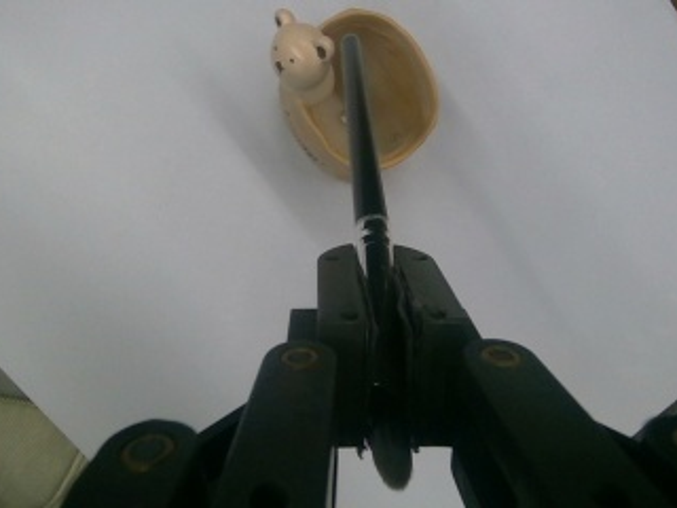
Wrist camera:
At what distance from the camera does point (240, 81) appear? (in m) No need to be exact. 0.29 m
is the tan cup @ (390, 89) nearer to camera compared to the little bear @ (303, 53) no
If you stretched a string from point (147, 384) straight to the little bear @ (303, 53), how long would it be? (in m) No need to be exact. 0.23 m
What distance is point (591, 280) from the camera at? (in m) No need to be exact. 0.33 m
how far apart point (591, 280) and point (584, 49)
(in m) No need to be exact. 0.16 m
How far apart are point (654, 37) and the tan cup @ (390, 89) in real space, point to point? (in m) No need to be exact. 0.19 m
